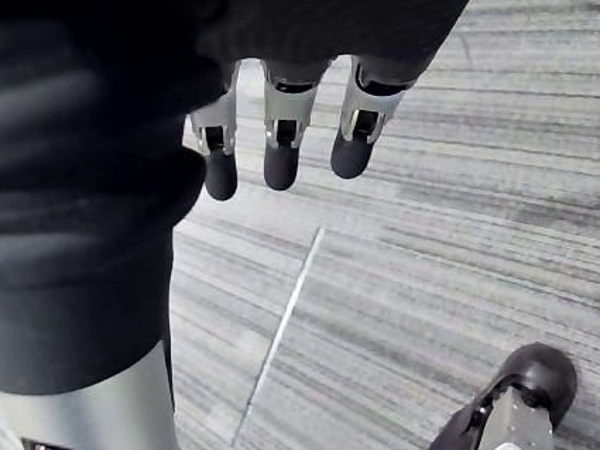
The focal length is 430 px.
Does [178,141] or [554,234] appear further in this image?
[554,234]

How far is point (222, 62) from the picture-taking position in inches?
2.77

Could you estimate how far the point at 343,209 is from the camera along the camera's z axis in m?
0.57

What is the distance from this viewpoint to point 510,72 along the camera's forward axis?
51.9 cm

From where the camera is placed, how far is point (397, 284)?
51.6 cm

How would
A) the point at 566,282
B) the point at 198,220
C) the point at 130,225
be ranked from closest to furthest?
the point at 130,225 < the point at 566,282 < the point at 198,220

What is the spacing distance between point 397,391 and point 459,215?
21.1cm

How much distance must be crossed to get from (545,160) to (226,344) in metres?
0.46

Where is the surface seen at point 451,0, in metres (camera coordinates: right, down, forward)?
(0.029, -0.044, 0.087)

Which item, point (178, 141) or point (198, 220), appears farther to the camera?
point (198, 220)

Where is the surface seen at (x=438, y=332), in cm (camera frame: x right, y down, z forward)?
(15.0, 11.8, 48.4)

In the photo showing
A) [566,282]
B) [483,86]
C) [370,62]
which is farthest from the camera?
[483,86]

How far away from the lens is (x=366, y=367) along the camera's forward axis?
50.7 cm

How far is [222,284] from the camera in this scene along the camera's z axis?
637 mm

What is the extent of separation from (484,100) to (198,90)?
1.757ft

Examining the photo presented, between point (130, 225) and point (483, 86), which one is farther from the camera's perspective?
point (483, 86)

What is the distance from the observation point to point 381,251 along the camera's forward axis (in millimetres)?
535

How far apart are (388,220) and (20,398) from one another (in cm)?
51.0

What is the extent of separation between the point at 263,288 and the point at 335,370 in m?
0.15

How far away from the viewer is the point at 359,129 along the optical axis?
16.2cm

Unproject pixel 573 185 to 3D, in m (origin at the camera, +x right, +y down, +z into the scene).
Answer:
(0.277, -0.040, 0.464)

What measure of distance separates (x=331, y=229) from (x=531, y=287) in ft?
0.77

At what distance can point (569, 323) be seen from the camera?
436 millimetres
